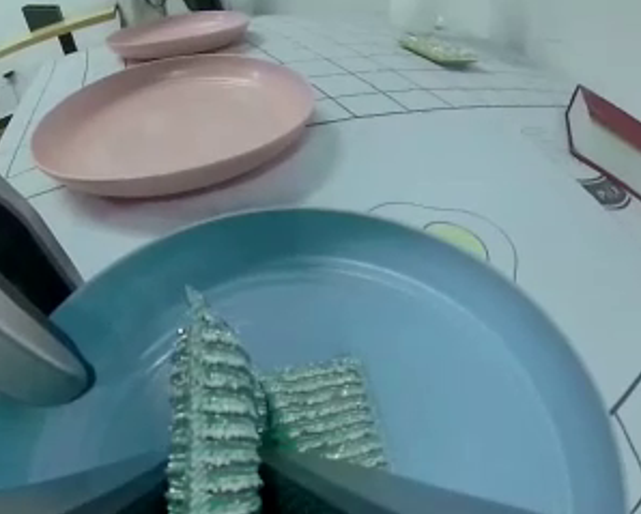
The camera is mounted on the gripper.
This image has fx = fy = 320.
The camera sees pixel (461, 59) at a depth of 47.6 centimeters.
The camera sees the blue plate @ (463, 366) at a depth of 14.6 centimeters.
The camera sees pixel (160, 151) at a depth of 23.9 centimeters.
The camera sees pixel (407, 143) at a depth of 29.3 centimeters.
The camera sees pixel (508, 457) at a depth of 12.2 centimeters.
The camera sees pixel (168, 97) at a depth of 30.4 centimeters.
